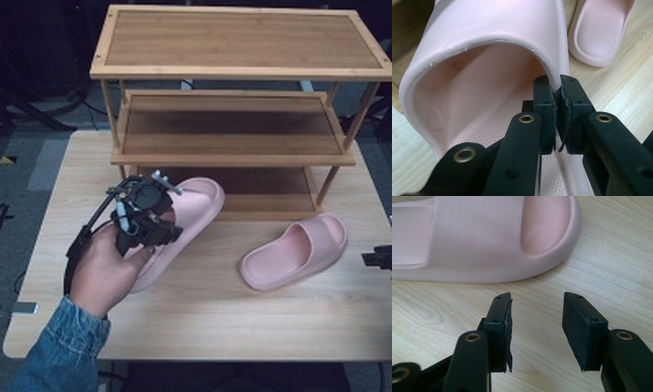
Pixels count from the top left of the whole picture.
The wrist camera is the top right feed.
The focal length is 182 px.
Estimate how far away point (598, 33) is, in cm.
29.9
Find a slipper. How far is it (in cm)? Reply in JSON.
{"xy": [603, 32], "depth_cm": 30.0}
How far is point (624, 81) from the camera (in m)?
0.316
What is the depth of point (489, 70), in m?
0.188
